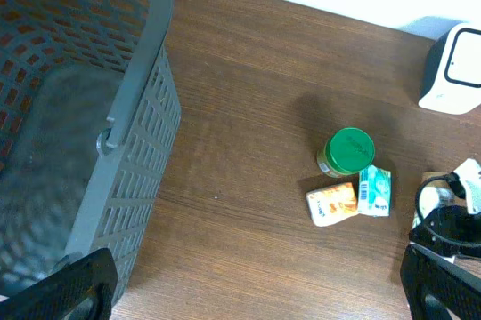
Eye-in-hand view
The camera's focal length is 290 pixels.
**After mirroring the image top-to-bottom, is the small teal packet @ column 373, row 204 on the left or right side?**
right

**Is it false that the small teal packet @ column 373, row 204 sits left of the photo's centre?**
yes

